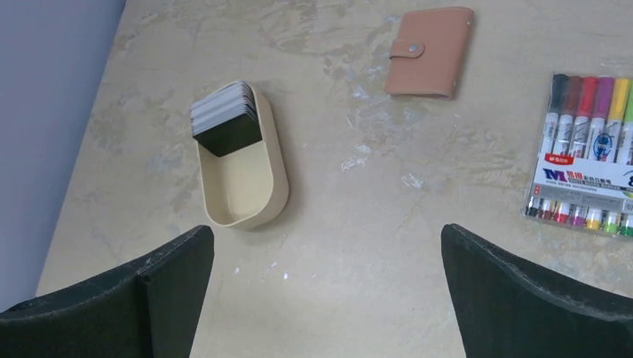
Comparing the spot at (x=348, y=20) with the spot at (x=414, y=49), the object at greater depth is the spot at (x=348, y=20).
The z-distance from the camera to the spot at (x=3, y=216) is 65 centimeters.
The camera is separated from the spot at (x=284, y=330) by 43 centimeters.
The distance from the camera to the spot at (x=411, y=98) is 44 centimeters.
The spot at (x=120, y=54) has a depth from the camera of 73 centimeters.
